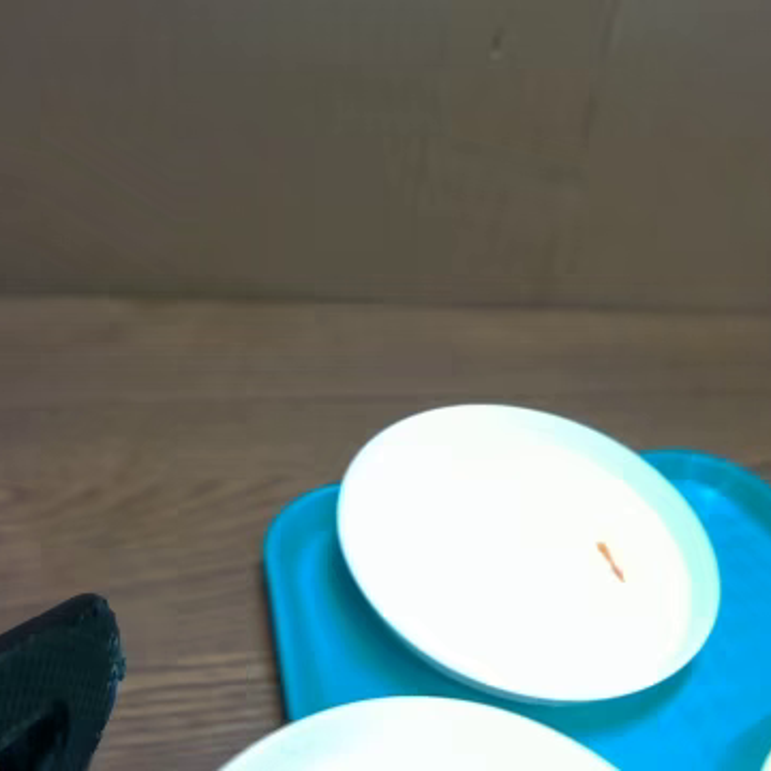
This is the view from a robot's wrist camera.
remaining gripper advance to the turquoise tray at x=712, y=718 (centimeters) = 13.0
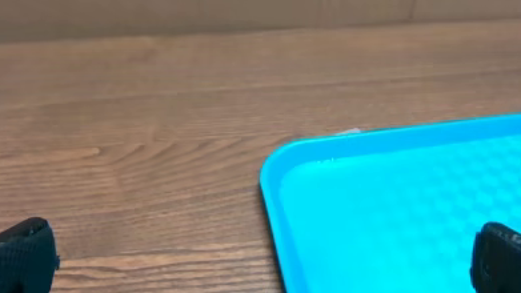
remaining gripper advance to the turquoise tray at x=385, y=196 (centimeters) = 19.2
